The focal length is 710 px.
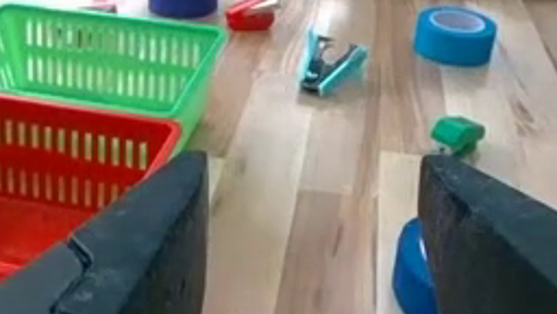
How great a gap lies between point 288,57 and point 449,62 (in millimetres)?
124

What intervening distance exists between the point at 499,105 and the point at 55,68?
304 millimetres

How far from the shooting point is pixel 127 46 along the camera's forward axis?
0.444 meters

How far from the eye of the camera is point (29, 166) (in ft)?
1.174

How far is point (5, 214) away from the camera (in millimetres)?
360

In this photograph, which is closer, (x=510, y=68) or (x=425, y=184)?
(x=425, y=184)

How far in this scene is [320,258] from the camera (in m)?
0.356

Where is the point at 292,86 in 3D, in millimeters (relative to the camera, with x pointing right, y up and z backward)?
(10, 51, -505)

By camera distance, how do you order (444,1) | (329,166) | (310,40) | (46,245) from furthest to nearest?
(444,1) > (310,40) > (329,166) > (46,245)

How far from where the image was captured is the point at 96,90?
0.456 metres

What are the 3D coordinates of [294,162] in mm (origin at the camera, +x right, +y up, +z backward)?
(9, -2, -425)

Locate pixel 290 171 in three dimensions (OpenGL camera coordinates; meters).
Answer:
(0.006, -0.007, -0.416)

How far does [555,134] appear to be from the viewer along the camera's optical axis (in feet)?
1.537

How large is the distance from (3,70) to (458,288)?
0.405 meters

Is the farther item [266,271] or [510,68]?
[510,68]

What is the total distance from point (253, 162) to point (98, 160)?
10.5 centimetres

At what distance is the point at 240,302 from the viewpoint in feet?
1.077

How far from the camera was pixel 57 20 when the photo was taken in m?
0.445

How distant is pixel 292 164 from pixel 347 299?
0.111 m

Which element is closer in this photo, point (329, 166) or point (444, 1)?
point (329, 166)

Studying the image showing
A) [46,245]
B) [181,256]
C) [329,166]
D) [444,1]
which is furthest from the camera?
[444,1]

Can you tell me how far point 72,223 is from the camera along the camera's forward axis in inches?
13.98
